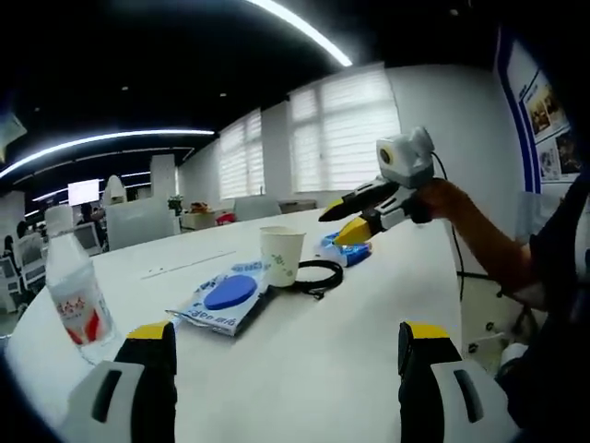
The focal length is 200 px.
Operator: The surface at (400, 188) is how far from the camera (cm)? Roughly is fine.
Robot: About 24 cm from the camera.
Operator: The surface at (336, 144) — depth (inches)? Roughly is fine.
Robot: Approximately 95 in.
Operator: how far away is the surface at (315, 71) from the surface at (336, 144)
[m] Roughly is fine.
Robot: Somewhere around 1.33 m.
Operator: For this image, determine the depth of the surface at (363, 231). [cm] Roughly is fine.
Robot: Maybe 23 cm.
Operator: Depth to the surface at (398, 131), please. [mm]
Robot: About 1845 mm from the camera.
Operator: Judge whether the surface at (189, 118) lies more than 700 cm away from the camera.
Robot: No
